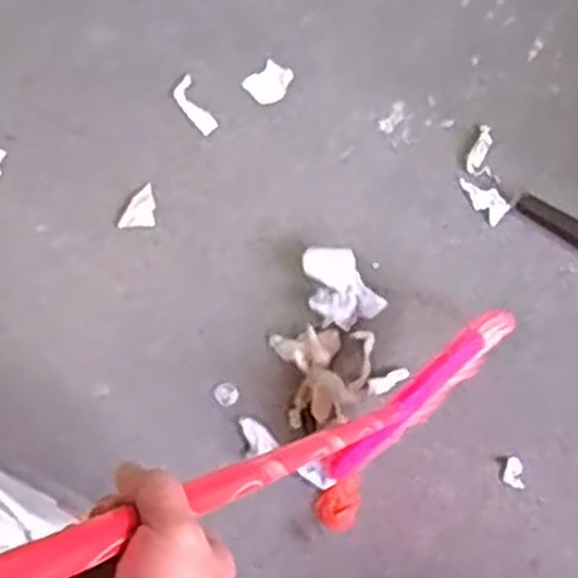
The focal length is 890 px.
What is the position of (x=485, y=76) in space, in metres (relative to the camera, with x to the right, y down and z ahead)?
(0.347, -0.375, 1.577)

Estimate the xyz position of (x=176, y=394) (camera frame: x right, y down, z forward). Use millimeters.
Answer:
(-178, 168, 1409)

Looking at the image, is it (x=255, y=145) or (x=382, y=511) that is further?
(x=255, y=145)

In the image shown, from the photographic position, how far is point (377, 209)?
1.484m

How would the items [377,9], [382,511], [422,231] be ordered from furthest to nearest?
[377,9] > [422,231] > [382,511]

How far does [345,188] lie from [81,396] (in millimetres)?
553

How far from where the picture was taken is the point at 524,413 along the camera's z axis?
54.46 inches

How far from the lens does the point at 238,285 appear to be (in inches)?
57.03

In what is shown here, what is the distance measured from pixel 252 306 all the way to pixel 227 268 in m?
0.083

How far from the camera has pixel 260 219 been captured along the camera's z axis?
1497 millimetres

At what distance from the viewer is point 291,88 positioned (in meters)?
1.565

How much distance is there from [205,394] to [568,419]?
571 mm

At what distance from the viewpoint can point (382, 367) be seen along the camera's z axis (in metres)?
1.392

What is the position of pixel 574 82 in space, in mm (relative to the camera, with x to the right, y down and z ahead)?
(496, -358, 1545)

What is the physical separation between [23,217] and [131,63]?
1.088 feet

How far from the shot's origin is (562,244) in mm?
1476

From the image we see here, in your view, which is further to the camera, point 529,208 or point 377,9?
point 377,9

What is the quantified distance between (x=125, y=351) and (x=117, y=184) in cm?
28.9

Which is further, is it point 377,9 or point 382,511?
point 377,9

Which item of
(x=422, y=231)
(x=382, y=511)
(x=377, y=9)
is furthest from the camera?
(x=377, y=9)

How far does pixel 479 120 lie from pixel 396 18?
252 mm

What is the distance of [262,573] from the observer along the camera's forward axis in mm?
1293

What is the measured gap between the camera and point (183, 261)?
147.7 cm
